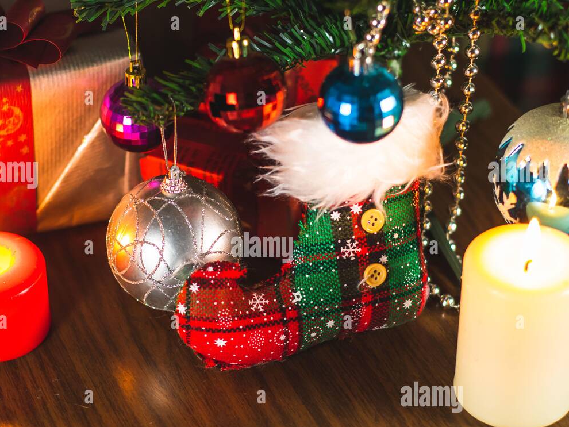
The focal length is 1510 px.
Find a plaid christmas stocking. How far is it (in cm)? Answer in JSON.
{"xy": [313, 286], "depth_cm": 83.3}
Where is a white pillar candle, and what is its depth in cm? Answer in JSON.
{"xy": [521, 325], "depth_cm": 77.7}
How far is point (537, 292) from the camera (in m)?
0.768
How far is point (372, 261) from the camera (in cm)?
83.9
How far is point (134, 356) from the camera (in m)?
0.869
